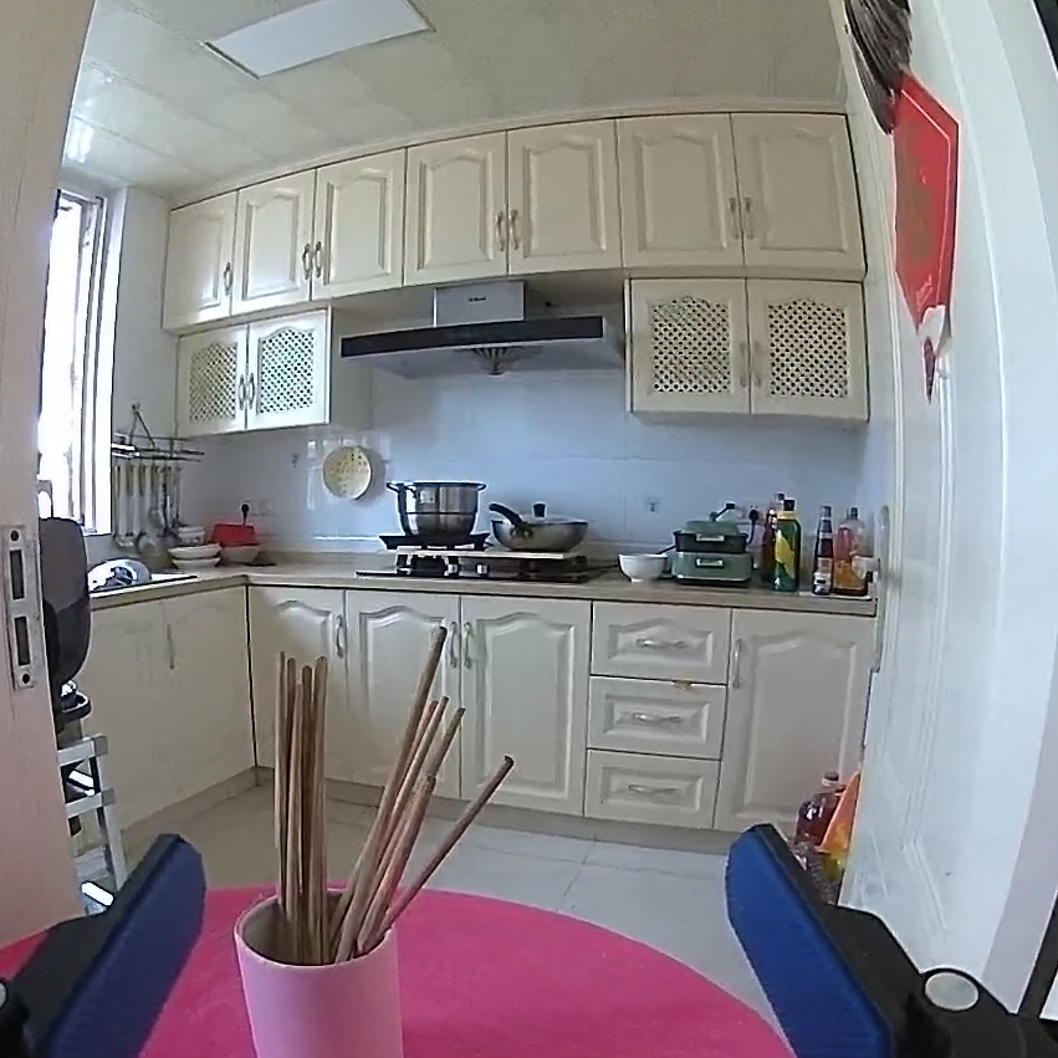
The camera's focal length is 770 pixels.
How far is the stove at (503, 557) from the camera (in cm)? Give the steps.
Physical size ≈ 68.1 cm
Edges: (390, 554), (589, 561)
Size in pixels = sqrt((589 - 390)^2 + (561 - 554)^2) = 199 px
Distance from the camera = focal length * physical size / size in pixels = 770 * 68.1 / 199 = 263.5 cm
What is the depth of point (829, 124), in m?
1.828
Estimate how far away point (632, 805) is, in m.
2.271
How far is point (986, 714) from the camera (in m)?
0.498
